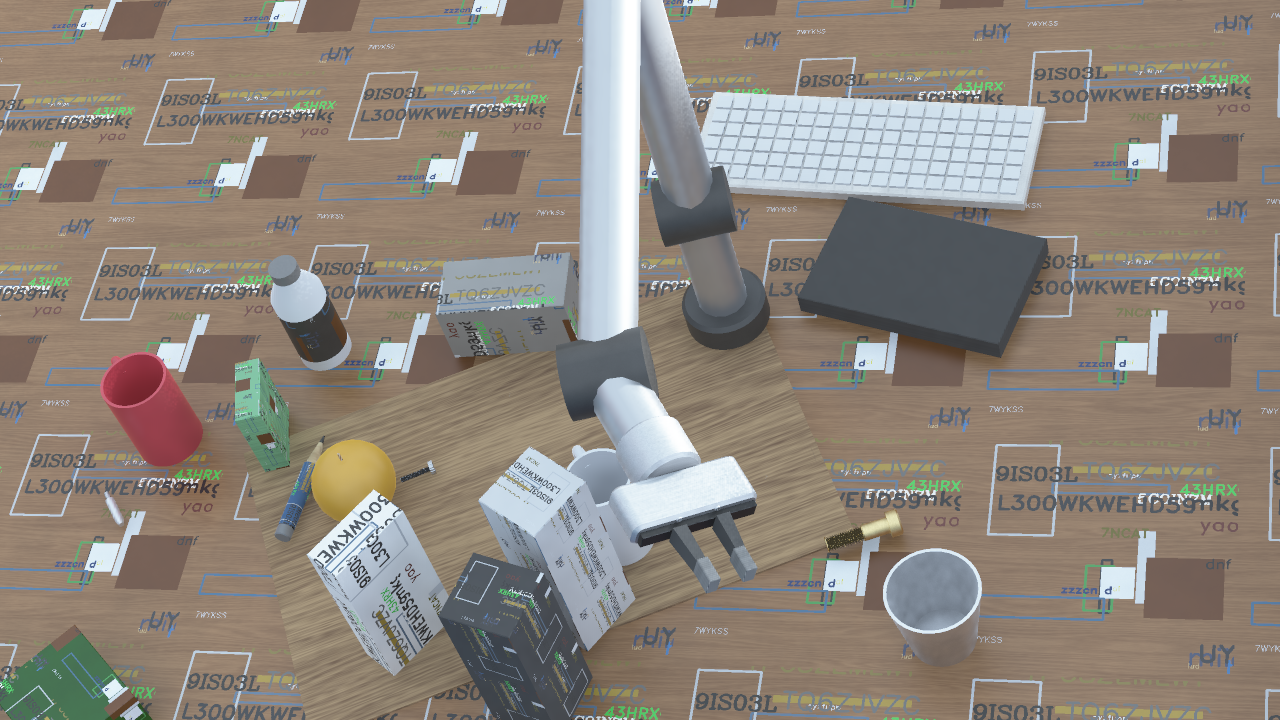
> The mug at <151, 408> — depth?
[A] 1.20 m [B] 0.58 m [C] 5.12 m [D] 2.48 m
D
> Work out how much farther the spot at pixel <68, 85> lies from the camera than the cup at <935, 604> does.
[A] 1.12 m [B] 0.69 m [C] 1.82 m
B
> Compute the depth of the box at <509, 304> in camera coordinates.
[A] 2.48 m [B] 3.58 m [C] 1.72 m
A
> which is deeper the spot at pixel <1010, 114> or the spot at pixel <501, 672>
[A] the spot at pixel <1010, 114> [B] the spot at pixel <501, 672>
A
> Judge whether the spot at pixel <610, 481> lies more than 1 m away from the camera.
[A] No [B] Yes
B
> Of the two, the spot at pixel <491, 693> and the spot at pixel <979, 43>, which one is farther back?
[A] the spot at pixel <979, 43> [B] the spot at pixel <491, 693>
A
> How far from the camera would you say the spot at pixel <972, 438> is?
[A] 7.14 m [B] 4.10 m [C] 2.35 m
C
